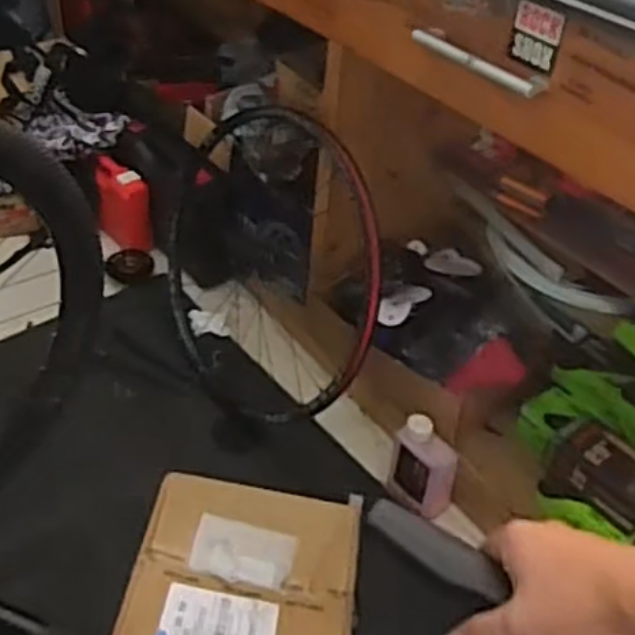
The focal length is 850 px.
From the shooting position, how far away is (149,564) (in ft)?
3.830

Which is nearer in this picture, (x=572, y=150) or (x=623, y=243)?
(x=572, y=150)

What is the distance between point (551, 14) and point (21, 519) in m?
0.924

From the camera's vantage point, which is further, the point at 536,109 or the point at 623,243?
the point at 623,243

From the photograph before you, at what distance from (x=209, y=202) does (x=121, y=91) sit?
460 mm

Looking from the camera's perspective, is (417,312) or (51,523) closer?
(51,523)

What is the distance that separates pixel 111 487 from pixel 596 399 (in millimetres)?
722

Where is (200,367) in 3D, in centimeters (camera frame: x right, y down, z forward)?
(-22.1, 8.6, 158.9)

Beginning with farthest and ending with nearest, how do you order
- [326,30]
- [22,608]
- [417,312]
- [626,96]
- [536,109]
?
[417,312], [326,30], [22,608], [536,109], [626,96]

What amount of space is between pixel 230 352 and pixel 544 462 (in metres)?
0.602

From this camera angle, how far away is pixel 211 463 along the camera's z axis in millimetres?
1362

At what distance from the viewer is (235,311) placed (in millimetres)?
1647

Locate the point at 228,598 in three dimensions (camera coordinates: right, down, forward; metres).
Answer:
(-0.123, 0.354, 1.163)

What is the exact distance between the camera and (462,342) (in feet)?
4.759

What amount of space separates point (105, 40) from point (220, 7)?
30.3cm

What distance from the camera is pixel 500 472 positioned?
141.8 cm

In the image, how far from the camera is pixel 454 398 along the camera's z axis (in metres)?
1.394

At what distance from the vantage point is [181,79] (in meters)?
1.764

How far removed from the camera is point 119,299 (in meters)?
1.755

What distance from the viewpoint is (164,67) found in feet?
5.876

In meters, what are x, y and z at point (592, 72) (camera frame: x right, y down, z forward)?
(0.284, -0.260, 0.905)

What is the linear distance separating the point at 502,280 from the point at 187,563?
735 millimetres

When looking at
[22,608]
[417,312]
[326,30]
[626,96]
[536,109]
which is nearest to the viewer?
[626,96]
